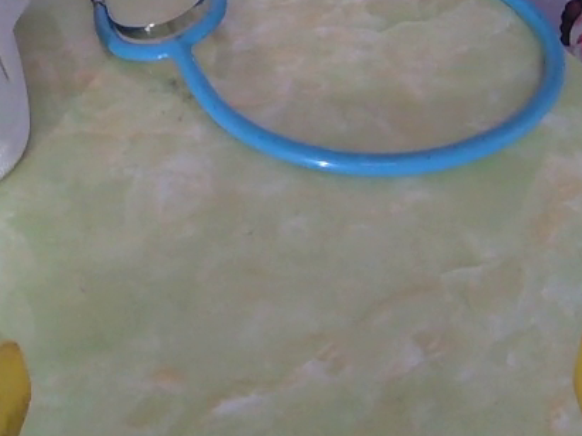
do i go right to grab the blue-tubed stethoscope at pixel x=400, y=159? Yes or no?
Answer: Yes.
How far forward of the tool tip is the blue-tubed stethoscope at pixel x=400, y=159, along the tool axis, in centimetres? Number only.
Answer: 12.2
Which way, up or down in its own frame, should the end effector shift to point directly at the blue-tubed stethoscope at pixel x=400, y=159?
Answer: down
